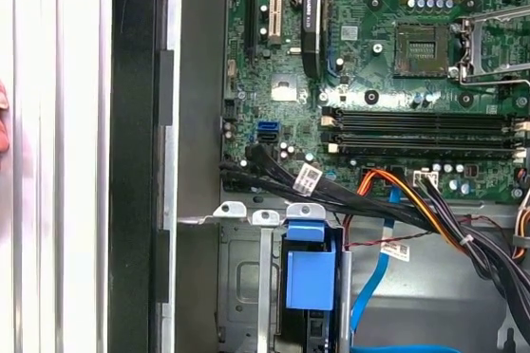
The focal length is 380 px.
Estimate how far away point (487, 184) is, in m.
0.30
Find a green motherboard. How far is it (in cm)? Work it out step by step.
Location: (387, 99)
Edge pixels: (224, 89), (528, 99)
Apparent size = √((528 − 224)² + (99 − 89)²) = 304 px
True size ≈ 24.4 cm
Depth = focal length × true size ÷ apparent size = 380 × 24.4 ÷ 304 = 30.5 cm
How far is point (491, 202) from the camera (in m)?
0.31
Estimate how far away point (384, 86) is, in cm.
30.4
